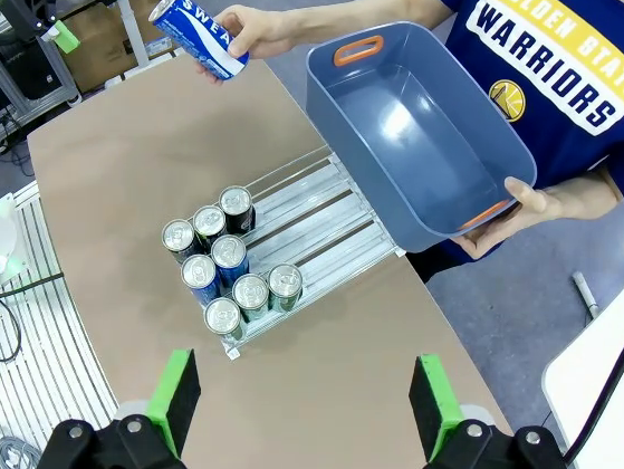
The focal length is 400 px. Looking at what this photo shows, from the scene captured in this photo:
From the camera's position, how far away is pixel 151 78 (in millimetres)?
859

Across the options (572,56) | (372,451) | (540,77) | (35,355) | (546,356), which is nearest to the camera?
(572,56)

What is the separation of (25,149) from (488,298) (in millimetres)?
2413

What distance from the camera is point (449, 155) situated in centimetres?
54.5

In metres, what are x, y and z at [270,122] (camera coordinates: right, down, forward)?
(-0.087, -0.241, 0.839)

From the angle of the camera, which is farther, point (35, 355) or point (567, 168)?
point (35, 355)

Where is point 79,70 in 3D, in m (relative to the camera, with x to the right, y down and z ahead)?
(-1.171, -0.849, 1.696)

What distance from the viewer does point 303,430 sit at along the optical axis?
62.8 centimetres

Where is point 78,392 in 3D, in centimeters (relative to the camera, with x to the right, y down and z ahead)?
(-50.3, 33.8, 72.1)

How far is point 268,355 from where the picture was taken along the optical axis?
668 millimetres

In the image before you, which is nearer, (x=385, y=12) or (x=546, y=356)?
(x=385, y=12)

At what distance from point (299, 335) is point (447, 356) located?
0.911 ft

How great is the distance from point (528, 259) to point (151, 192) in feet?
5.709

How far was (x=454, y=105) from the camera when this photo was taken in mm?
537

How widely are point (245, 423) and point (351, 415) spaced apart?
7.18 inches

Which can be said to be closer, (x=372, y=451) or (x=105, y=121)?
(x=372, y=451)

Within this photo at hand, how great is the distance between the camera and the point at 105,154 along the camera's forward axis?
2.553ft

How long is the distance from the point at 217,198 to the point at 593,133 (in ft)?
2.172

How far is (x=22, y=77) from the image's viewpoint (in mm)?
1583

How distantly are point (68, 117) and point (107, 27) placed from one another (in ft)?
3.683

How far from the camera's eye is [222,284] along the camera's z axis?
0.645 metres

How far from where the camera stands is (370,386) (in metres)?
0.664

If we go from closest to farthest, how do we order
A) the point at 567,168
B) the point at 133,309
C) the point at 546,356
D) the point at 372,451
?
the point at 567,168 → the point at 372,451 → the point at 133,309 → the point at 546,356
